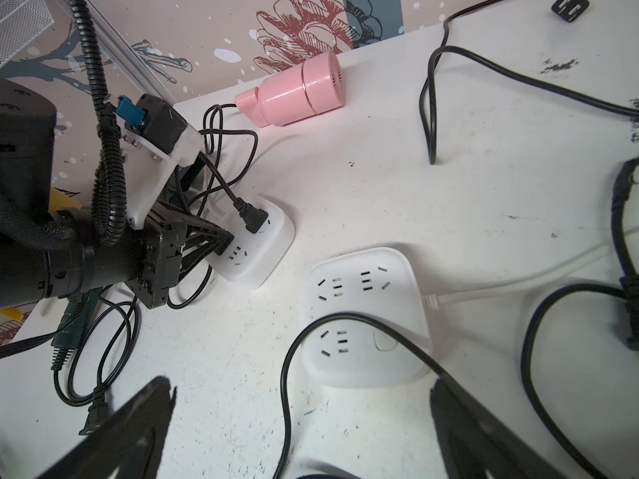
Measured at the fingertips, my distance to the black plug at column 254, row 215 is 22.7 cm.
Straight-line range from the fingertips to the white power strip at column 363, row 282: 13.8 cm.
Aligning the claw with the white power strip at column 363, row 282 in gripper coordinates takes 5.0 cm to the right and 4.3 cm down.
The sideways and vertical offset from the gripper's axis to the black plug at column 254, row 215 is 5.5 cm to the left and 2.7 cm down.
